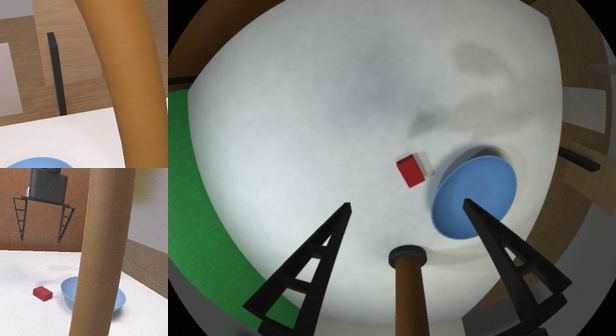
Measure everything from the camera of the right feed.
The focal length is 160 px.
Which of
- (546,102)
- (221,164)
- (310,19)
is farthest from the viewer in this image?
(221,164)

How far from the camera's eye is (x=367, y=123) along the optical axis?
0.221 m

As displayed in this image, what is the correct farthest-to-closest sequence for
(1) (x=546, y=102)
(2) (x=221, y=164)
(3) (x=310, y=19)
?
(2) (x=221, y=164), (1) (x=546, y=102), (3) (x=310, y=19)

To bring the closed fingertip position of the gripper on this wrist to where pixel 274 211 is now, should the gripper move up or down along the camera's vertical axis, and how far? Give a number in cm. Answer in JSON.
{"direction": "down", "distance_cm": 7.9}

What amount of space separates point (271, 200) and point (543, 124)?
0.630 meters

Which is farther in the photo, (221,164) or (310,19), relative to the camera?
(221,164)

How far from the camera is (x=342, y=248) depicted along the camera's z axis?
1.059 ft

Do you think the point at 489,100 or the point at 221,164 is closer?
the point at 489,100

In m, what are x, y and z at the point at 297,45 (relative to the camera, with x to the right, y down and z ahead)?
(-0.158, -0.207, 0.168)

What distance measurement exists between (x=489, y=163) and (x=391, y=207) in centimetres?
18.8

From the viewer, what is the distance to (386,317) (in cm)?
56.4

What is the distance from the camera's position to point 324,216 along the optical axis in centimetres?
28.7

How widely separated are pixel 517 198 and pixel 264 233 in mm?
693

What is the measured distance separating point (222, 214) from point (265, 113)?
1.733 ft

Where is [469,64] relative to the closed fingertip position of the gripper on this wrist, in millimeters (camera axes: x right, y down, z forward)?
(107, -188, 72)

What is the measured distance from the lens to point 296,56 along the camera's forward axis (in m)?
0.176

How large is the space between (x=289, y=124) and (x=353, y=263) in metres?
0.357

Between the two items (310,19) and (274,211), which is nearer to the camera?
(310,19)

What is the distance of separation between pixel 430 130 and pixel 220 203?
2.378 ft

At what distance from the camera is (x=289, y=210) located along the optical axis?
28.7 cm

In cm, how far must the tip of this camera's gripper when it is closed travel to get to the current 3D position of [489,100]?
22.0

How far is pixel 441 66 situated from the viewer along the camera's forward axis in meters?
0.186

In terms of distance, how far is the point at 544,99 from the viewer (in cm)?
18.6

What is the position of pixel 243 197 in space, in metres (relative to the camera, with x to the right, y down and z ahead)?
(-0.411, 0.083, 0.285)

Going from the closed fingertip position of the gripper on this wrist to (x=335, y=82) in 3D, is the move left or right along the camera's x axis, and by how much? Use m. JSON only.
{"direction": "left", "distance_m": 0.097}

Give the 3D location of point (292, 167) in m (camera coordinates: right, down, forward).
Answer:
(-0.186, -0.001, 0.249)

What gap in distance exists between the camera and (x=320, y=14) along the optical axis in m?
0.148
